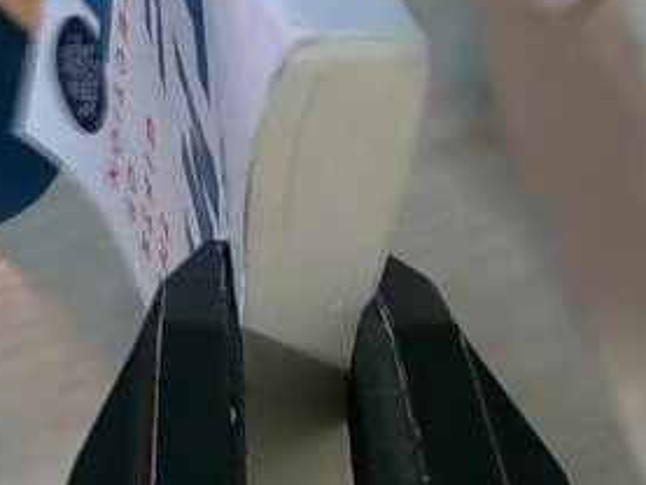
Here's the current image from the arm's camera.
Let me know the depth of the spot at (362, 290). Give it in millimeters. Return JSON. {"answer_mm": 87}
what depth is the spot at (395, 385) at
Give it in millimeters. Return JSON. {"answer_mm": 81}
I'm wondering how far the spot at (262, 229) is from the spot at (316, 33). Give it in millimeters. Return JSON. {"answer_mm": 18}
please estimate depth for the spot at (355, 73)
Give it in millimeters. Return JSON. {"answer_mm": 73}
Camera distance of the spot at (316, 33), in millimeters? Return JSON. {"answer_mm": 72}
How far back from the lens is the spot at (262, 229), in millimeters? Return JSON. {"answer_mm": 81}
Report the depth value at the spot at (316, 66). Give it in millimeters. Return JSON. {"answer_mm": 72}
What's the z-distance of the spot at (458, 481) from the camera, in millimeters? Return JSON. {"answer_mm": 74}
